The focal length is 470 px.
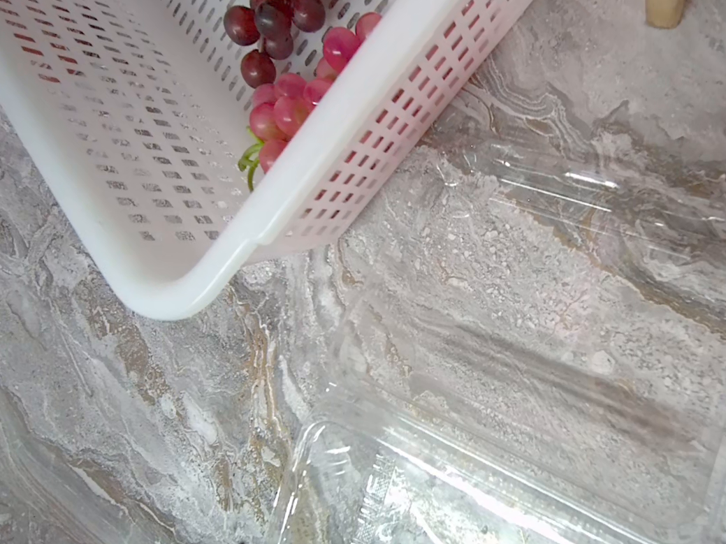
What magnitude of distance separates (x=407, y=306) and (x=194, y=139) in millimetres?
153

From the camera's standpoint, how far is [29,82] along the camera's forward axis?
26.8cm

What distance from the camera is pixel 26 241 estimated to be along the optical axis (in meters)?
0.46

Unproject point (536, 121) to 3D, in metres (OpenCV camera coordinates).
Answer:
(0.088, -0.072, 0.231)

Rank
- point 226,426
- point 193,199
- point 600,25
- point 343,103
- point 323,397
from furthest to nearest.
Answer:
point 226,426 → point 323,397 → point 193,199 → point 600,25 → point 343,103

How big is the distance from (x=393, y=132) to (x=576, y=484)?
0.587 feet

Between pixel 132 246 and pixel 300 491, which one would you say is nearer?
pixel 132 246

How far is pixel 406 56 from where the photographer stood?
152mm

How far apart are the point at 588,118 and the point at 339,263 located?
0.513ft

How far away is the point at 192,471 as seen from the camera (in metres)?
0.34

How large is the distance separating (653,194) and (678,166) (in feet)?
0.05

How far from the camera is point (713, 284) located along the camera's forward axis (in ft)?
0.59

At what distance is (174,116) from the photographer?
31.2cm

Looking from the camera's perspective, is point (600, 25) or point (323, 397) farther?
point (323, 397)

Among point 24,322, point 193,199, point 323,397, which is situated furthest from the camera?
point 24,322

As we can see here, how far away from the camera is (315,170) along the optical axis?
0.548 ft

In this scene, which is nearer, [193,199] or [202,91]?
[193,199]

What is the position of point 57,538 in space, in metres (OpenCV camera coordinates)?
(-0.225, 0.192, 0.411)

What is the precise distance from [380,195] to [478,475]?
15.4cm

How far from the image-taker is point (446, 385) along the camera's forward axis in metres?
0.24

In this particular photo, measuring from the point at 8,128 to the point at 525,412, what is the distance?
48.4cm

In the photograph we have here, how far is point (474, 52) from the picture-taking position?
0.746ft

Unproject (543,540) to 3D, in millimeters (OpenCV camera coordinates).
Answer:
(87, 123, 209)
